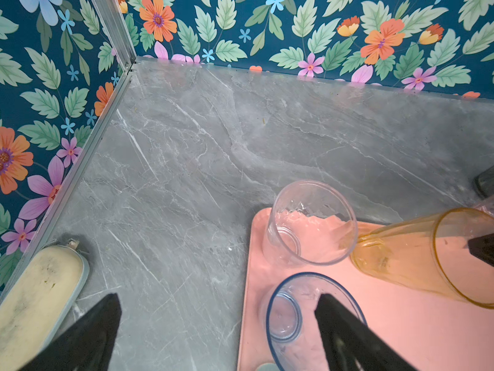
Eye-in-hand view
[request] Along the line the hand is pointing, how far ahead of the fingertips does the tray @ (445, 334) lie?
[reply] 104 mm
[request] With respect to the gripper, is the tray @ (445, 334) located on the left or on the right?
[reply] Right
